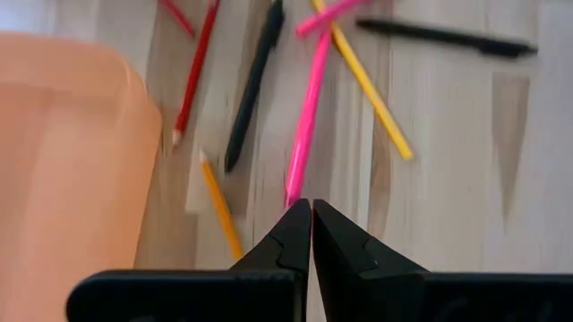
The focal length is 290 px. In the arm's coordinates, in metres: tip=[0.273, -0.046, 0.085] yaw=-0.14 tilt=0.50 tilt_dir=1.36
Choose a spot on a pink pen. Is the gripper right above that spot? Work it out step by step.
Pink pen: at (304, 134)
Going straight down, the gripper lands at: (298, 210)
Offset right in the picture ≈ 0.005 m
Offset up in the picture ≈ 0.055 m
Picture right, in the arm's axes = (cos(yaw), sin(yaw)) = (cos(-0.14), sin(-0.14)) = (0.990, -0.140)
Picture up, in the arm's axes = (-sin(yaw), cos(yaw)) = (0.140, 0.990)
Move = offset right × picture right + offset up × picture up = 0.005 × (0.990, -0.140) + 0.055 × (0.140, 0.990) = (0.013, 0.054) m
Goal = tip + move = (0.273, -0.046) + (0.013, 0.054) = (0.286, 0.008) m
Length of the move = √(0.013² + 0.054²) = 0.056 m
Lined up (within 0.02 m)? 0.056 ≥ 0.02, so no
